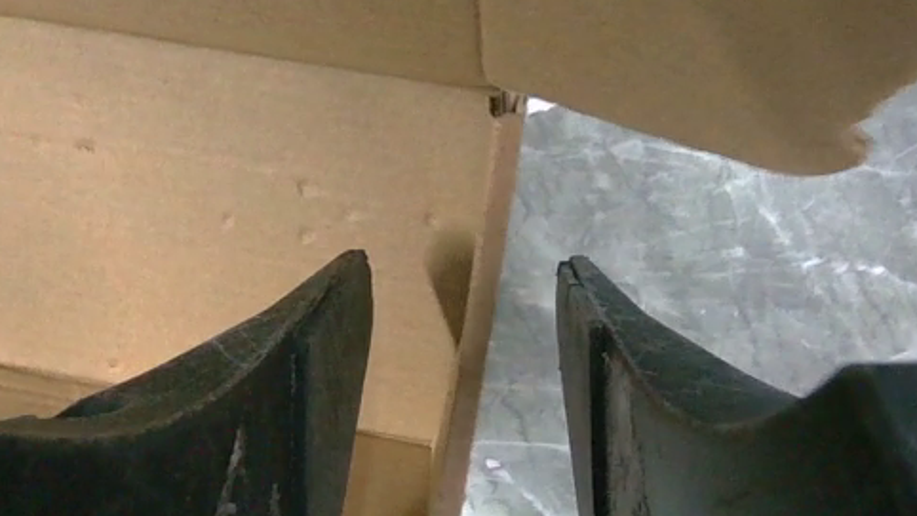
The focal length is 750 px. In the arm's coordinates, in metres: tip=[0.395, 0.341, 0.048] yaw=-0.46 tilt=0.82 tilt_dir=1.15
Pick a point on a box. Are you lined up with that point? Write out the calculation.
Box: pixel (86, 160)
Going straight down, the gripper lands at: (482, 245)
Gap right in the picture ≈ -0.099 m
Gap up in the picture ≈ 0.018 m
Picture right, in the arm's axes = (cos(yaw), sin(yaw)) = (cos(-0.46), sin(-0.46)) = (0.896, -0.444)
Picture up, in the arm's axes = (-sin(yaw), cos(yaw)) = (0.444, 0.896)
Move = gap right * picture right + gap up * picture up = -0.099 * (0.896, -0.444) + 0.018 * (0.444, 0.896) = (-0.081, 0.060) m
Target = tip + move = (0.395, 0.341) + (-0.081, 0.060) = (0.314, 0.401) m
Distance to move = sqrt((-0.081)^2 + 0.060^2) = 0.101 m
Lined up (within 0.02 m)? 0.101 >= 0.02, so no
